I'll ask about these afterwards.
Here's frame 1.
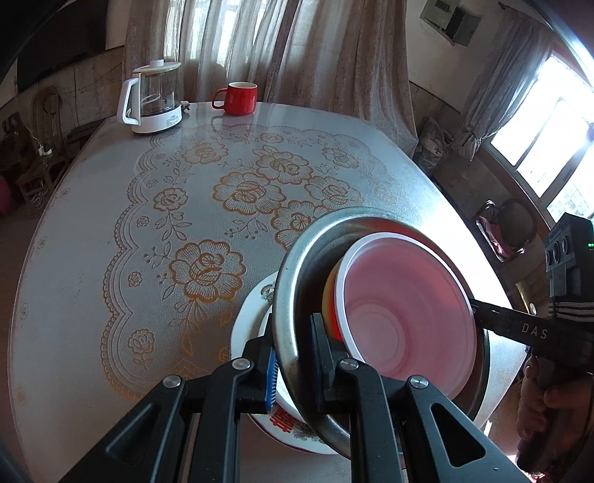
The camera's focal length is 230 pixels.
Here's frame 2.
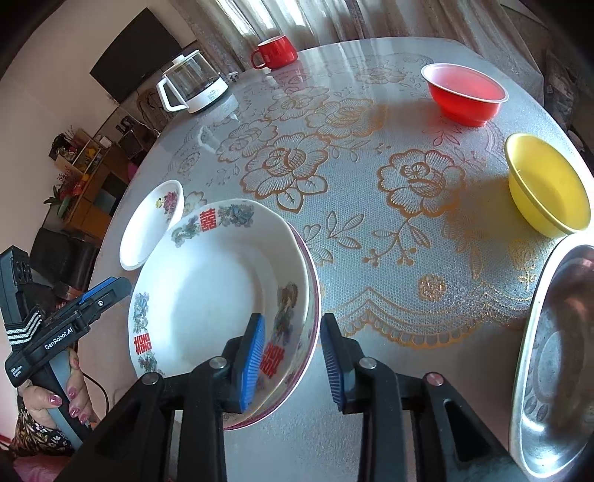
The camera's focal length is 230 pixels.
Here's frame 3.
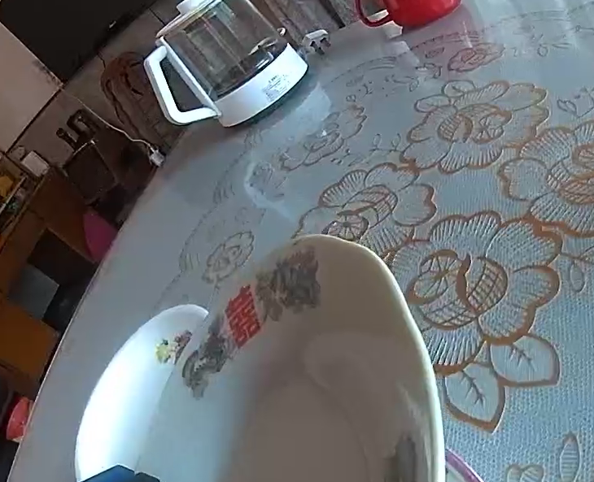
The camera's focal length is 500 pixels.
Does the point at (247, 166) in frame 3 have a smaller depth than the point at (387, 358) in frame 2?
Nope.

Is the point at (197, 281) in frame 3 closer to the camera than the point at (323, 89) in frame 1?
Yep.

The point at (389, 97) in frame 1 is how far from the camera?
139.8 centimetres.

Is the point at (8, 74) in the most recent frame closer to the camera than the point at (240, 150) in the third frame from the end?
Nope.

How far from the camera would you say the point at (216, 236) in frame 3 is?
45.9 centimetres.

